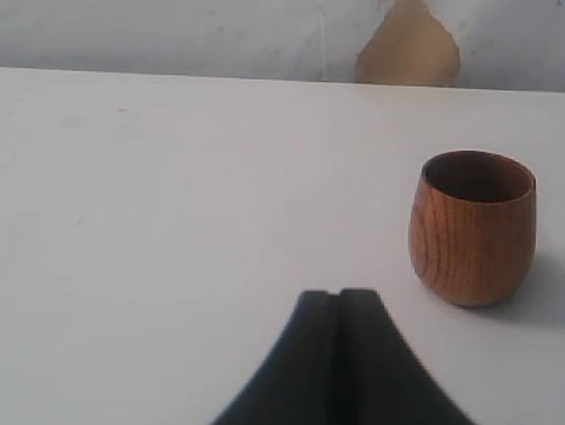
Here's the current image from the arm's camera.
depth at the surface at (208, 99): 0.699 m
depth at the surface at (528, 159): 0.576 m
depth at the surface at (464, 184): 0.439 m
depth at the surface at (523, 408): 0.349 m
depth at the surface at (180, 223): 0.503 m
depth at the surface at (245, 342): 0.397 m
